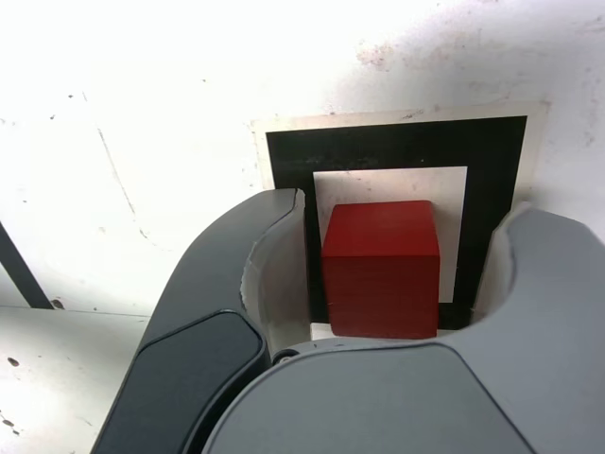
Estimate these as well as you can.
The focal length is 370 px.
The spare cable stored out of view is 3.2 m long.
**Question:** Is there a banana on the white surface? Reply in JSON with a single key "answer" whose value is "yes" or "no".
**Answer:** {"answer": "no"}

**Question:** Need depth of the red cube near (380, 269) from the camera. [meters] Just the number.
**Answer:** 0.128

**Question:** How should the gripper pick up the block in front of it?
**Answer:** Close the fingers gently on opposite sides

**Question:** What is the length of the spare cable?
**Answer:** 3.2 m

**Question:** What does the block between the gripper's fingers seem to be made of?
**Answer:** Painted wood or plastic

